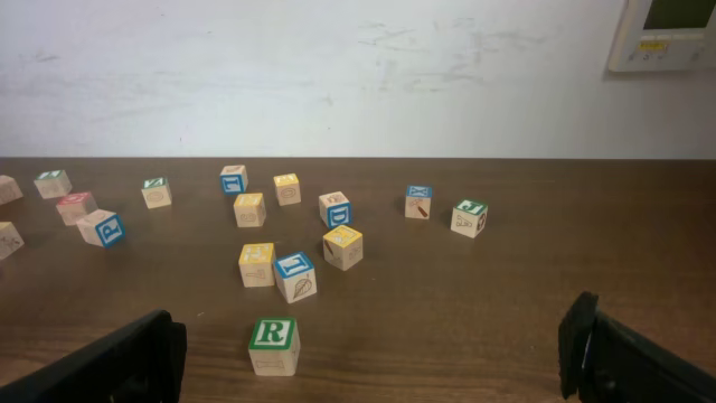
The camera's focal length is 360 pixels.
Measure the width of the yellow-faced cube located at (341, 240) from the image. 4.0 cm.
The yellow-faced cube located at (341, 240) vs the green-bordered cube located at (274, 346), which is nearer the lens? The green-bordered cube.
